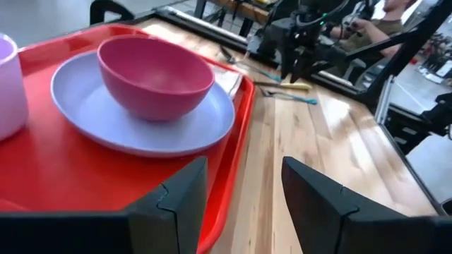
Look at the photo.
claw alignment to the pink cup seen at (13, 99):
left 0.221 m, then up 0.007 m
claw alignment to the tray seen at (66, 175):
left 0.174 m, then down 0.068 m
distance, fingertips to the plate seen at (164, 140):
0.220 m
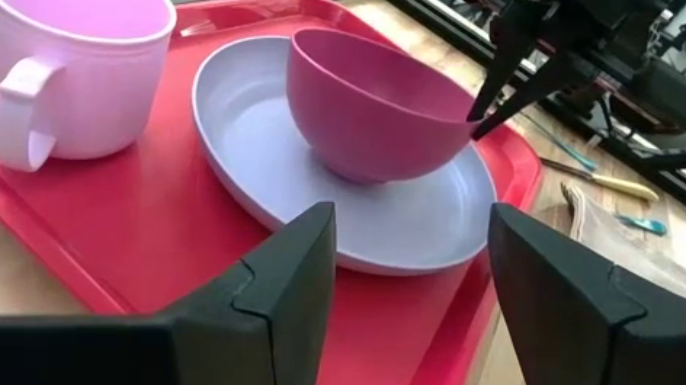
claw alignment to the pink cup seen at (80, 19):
left 0.189 m, then up 0.032 m
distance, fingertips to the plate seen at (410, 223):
0.258 m
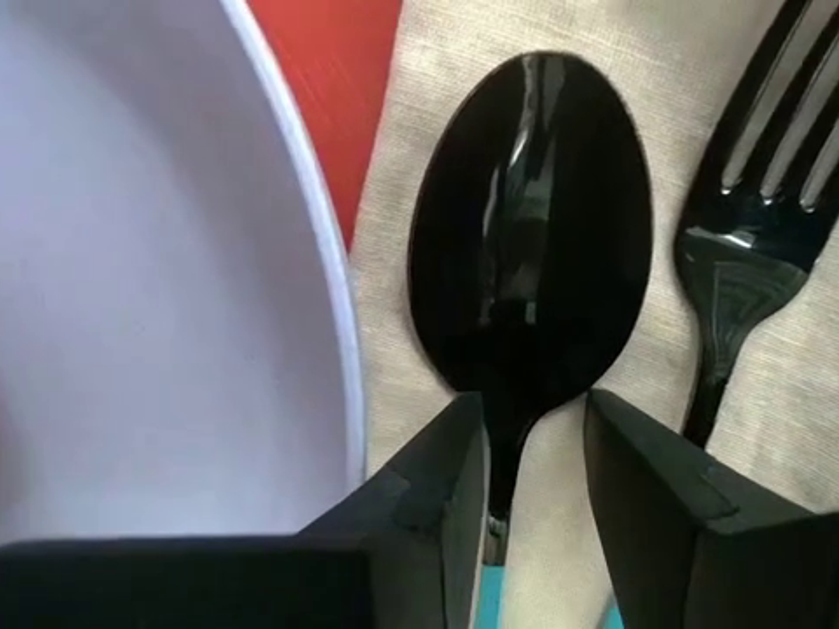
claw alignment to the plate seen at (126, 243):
left 0.084 m, then up 0.028 m
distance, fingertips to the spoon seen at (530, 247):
0.032 m
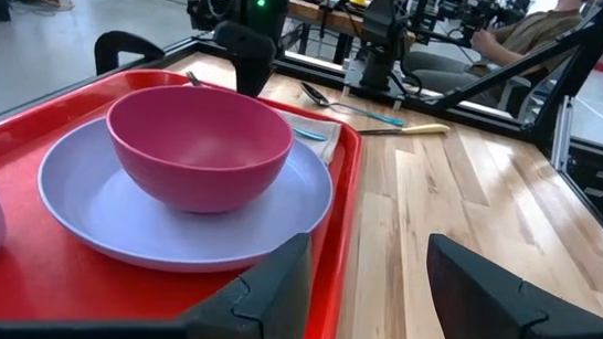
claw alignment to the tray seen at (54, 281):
left 0.211 m, then down 0.088 m
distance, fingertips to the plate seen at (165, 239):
0.245 m
